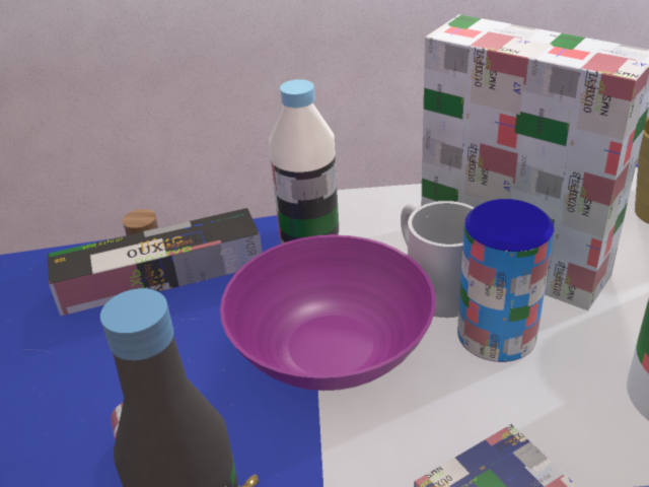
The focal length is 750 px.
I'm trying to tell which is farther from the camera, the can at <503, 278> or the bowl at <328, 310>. the bowl
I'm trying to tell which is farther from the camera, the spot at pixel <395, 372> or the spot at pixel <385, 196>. the spot at pixel <385, 196>
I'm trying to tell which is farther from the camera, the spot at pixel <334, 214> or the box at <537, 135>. the spot at pixel <334, 214>
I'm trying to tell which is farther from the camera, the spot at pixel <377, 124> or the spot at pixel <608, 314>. the spot at pixel <377, 124>
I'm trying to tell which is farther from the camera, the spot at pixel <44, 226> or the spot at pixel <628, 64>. the spot at pixel <44, 226>
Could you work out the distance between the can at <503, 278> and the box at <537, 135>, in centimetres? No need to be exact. 12 centimeters
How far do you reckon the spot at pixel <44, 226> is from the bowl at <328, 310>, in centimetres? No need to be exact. 68 centimeters
